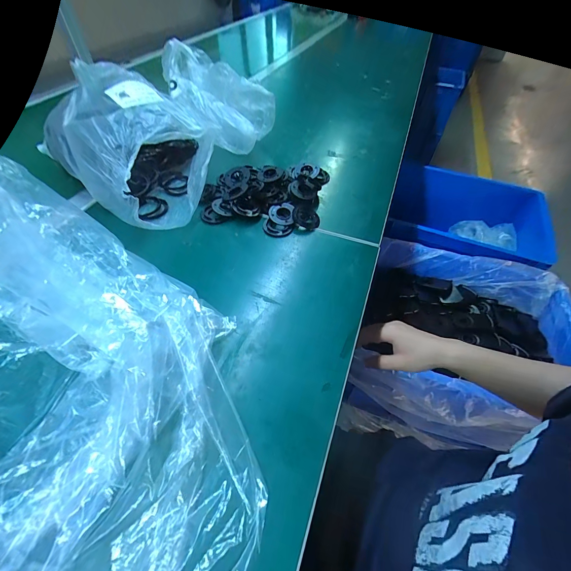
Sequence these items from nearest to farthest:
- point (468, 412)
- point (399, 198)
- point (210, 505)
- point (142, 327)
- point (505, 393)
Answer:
point (210, 505) < point (142, 327) < point (505, 393) < point (468, 412) < point (399, 198)

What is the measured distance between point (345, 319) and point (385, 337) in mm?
139

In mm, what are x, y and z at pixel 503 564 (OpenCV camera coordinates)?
(147, 188, 197)

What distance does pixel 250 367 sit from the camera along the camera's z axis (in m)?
0.301

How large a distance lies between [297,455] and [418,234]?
812 mm

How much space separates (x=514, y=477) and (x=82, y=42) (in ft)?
3.840

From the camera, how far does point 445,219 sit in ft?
3.887

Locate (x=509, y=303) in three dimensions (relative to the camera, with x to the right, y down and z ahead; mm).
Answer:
(626, 50, 815)

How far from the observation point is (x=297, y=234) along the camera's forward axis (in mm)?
430

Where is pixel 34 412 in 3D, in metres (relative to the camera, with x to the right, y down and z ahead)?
(-0.222, 0.112, 0.258)

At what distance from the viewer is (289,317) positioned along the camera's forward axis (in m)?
0.341

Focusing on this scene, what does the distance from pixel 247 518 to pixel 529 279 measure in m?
0.918

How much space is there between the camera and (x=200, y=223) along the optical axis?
0.434 meters

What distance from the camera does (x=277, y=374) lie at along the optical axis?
29.8cm

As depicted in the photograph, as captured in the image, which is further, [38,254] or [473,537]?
[38,254]

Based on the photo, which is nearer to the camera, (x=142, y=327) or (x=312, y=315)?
(x=142, y=327)

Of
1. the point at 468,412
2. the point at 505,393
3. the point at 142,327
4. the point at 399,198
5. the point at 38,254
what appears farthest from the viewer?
the point at 399,198

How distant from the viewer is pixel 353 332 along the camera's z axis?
1.089 feet

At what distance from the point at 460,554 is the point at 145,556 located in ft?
0.806

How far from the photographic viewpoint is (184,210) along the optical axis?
44.7cm

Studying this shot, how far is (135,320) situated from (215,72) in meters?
0.466

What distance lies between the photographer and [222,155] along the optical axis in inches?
22.34

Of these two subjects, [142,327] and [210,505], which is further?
[142,327]
